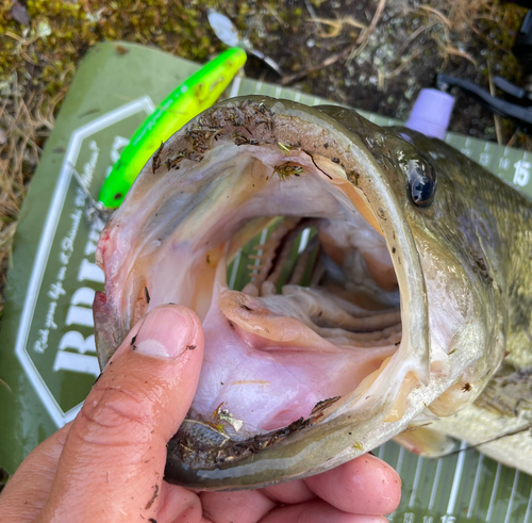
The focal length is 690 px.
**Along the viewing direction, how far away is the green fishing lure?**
250 millimetres.

